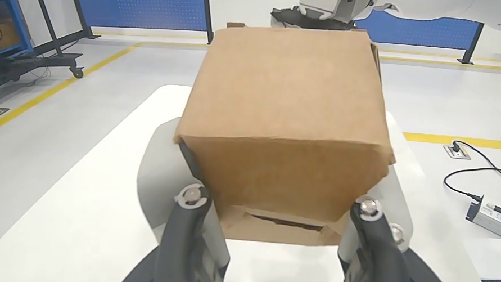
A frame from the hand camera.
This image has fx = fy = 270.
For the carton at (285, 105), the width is seven centimetres.
